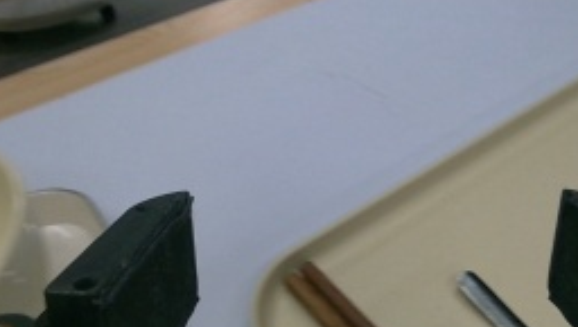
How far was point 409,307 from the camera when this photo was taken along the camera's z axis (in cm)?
19.2

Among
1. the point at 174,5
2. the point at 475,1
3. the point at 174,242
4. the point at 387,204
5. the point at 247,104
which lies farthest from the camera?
the point at 174,5

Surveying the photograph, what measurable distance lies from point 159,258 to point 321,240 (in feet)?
0.448

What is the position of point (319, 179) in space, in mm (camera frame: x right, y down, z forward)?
(16, 8, 255)

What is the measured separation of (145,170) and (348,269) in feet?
0.429

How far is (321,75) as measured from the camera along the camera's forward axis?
32.6 centimetres

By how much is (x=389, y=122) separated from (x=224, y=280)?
0.133 meters

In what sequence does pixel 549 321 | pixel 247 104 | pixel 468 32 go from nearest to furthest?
pixel 549 321
pixel 247 104
pixel 468 32

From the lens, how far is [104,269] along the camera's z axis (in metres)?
0.071

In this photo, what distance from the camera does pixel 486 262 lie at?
0.203 meters

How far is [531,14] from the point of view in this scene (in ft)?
1.170

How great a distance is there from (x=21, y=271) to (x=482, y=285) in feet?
0.546

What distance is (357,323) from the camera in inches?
7.18

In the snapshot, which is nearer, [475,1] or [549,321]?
[549,321]

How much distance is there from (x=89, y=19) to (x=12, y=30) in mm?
249

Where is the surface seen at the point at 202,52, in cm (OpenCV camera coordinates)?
(-6.2, -7.9, 36.2)

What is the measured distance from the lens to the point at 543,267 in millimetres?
198

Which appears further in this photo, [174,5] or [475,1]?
[174,5]

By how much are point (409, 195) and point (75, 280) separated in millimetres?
184

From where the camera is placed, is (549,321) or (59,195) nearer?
(549,321)

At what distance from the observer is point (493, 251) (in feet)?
0.678

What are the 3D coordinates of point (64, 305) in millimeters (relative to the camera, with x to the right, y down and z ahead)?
(-29, 19, 65)

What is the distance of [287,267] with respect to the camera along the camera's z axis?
0.671ft
